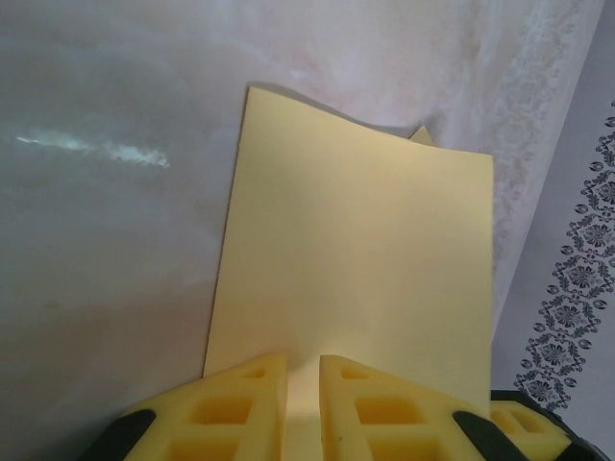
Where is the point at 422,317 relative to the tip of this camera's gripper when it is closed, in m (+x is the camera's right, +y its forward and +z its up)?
(0.035, 0.017, 0.010)

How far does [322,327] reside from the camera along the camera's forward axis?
0.309 ft

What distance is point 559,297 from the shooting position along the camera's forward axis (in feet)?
1.747

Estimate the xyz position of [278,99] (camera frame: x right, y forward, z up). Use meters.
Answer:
(-0.004, 0.071, 0.025)

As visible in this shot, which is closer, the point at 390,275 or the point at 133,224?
the point at 133,224

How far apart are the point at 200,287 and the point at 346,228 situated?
0.132ft

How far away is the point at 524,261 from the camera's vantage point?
552 millimetres

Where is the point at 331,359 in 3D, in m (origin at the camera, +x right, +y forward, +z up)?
(0.007, 0.084, -0.028)

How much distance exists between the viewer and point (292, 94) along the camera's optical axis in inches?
2.93

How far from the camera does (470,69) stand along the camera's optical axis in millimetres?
147

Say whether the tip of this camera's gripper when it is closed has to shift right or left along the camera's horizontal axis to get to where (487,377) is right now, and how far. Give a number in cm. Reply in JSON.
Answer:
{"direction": "right", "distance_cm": 5.9}

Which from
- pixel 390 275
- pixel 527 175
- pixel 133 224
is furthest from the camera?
pixel 527 175

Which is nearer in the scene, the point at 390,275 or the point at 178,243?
the point at 178,243

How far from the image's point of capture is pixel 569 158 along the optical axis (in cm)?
51.9

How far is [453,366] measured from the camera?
115 millimetres

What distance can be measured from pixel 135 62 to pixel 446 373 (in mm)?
113

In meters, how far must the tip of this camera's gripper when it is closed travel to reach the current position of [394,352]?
0.029

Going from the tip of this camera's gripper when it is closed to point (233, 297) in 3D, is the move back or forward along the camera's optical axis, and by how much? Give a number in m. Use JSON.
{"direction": "back", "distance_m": 0.017}

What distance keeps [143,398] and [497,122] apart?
0.210 metres

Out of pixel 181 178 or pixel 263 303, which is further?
pixel 263 303

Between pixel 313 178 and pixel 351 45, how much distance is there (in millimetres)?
31

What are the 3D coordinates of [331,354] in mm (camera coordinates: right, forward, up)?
(7, 87, -28)

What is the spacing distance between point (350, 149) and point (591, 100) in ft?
1.915

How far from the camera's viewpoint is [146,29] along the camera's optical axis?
0.163ft

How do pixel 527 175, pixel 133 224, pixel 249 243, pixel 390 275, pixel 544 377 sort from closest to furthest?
pixel 133 224 → pixel 249 243 → pixel 390 275 → pixel 527 175 → pixel 544 377

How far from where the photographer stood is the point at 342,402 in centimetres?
6.6

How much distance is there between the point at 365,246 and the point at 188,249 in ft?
0.163
